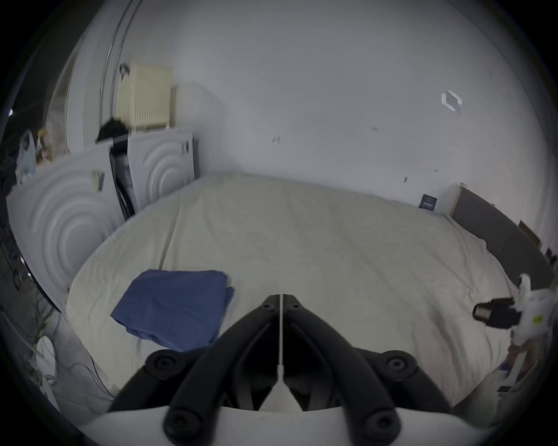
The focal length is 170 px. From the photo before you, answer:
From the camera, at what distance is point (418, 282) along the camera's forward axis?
367 millimetres

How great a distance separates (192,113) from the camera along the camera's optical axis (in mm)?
1024

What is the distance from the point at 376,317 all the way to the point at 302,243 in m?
0.293

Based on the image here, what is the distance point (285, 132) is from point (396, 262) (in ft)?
3.264

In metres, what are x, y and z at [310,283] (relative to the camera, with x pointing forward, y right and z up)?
(0.371, 0.074, -0.143)

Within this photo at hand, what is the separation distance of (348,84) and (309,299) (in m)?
1.211

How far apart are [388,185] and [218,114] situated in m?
1.367

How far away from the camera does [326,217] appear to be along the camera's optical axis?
65.6 cm

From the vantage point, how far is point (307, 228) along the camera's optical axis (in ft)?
1.855

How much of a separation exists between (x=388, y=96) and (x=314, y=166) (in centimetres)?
75.9

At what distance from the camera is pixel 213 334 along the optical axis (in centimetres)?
24.0

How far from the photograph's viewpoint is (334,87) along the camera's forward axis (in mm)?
793

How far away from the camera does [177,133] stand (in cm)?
81.1

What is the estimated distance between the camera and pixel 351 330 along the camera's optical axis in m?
0.267

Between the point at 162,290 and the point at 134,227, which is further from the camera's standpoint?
the point at 134,227

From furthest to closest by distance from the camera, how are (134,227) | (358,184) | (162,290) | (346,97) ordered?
(358,184) → (346,97) → (134,227) → (162,290)

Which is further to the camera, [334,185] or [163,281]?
[334,185]

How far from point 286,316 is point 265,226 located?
0.475 meters

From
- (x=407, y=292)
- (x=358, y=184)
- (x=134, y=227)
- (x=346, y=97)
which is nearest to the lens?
(x=407, y=292)

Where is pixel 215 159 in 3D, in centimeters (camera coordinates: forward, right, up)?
(119.4, -51.2, 51.2)

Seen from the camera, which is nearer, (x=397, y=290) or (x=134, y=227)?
(x=397, y=290)

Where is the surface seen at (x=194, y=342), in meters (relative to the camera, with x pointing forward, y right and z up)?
(0.219, -0.151, -0.214)

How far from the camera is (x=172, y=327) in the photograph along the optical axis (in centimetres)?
23.1
